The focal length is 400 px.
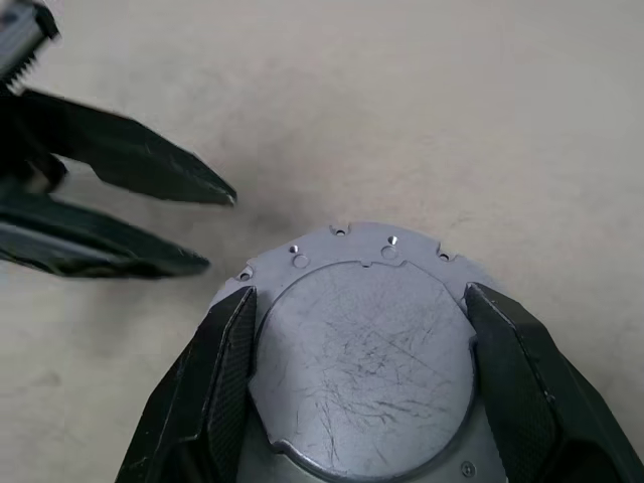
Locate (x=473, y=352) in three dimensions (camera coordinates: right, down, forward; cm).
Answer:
(3.7, 2.6, 9.3)

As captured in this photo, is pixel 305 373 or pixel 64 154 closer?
pixel 305 373

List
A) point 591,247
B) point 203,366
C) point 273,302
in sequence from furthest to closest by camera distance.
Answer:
point 591,247
point 273,302
point 203,366

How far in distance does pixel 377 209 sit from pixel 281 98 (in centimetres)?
9.7

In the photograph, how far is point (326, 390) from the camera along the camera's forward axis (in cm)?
8.8

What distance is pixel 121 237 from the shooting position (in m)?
0.101

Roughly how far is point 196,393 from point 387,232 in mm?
70

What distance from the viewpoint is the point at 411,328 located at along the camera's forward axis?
0.315ft

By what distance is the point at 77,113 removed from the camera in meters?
0.121

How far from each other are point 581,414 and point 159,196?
13.0 cm

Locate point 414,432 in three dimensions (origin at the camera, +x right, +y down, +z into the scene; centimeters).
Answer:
(2.0, 3.9, 8.2)

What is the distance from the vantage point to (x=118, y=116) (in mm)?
122

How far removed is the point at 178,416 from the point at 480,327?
6.8 cm

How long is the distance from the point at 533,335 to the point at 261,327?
2.39 inches

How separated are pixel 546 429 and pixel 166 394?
6.3 centimetres

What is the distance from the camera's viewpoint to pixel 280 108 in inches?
8.60

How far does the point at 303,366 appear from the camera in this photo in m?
0.092

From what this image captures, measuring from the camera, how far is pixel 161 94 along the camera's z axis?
9.40 inches

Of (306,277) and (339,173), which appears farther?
(339,173)

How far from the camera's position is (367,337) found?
95 mm

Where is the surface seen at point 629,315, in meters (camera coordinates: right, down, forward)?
(0.102, 0.024, 0.129)

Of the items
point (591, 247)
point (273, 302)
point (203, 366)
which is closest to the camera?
point (203, 366)

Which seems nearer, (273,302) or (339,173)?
(273,302)
